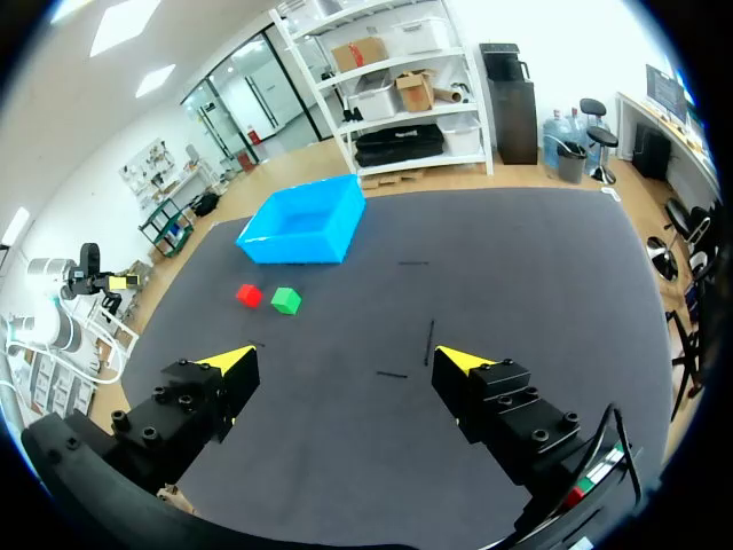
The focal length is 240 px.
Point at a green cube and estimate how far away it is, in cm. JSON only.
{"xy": [285, 301], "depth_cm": 35.4}
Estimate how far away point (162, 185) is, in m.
3.045
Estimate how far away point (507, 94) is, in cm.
109.1
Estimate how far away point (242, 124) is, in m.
3.419
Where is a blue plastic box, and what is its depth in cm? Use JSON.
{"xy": [305, 221], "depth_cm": 53.0}
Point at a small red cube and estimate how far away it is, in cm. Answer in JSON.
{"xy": [249, 297], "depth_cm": 40.4}
